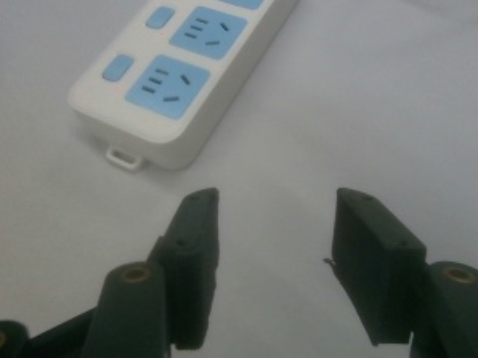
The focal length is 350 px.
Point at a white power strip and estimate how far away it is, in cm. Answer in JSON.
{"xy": [153, 93], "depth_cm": 17.8}
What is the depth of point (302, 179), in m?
0.186
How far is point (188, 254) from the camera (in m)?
0.072
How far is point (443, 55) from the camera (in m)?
0.217
